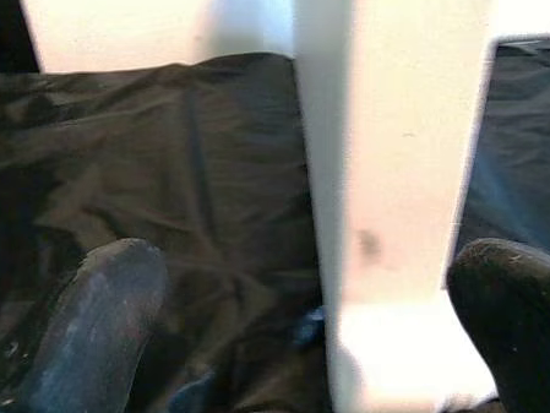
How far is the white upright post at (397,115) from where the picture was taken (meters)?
about 0.141 m
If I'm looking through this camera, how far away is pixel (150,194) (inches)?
about 13.7 in
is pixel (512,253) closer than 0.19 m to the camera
yes
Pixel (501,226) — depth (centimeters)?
about 30.9 cm
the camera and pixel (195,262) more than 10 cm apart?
yes
